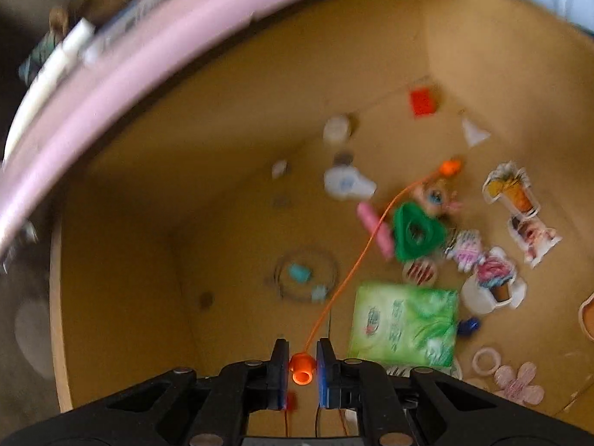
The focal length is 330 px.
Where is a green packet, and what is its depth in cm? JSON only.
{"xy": [404, 325], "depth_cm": 20.5}
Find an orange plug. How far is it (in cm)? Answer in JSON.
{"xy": [302, 369], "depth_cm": 12.2}
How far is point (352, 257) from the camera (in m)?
0.25
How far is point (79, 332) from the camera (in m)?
0.17
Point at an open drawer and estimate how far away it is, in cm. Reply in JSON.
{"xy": [227, 163], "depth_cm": 28.9}
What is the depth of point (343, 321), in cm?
24.0
